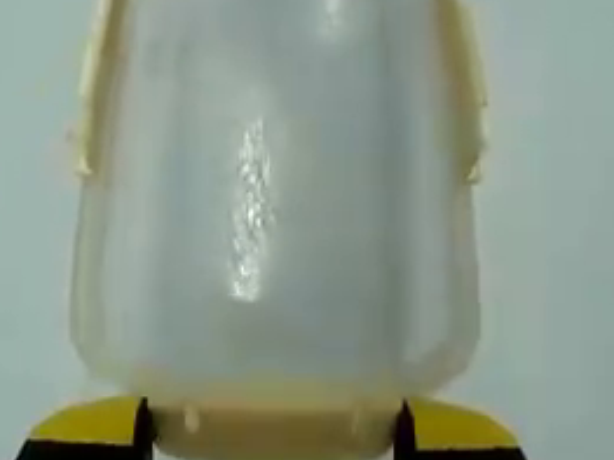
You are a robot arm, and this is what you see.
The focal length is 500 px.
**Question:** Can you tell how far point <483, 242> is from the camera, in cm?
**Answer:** about 23.4 cm

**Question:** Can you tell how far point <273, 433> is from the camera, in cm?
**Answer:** about 11.7 cm

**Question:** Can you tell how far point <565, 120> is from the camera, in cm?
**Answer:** about 24.5 cm

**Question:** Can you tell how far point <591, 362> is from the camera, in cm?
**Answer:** about 22.2 cm

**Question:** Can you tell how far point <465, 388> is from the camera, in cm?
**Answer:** about 22.2 cm

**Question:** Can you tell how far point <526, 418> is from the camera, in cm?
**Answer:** about 21.8 cm

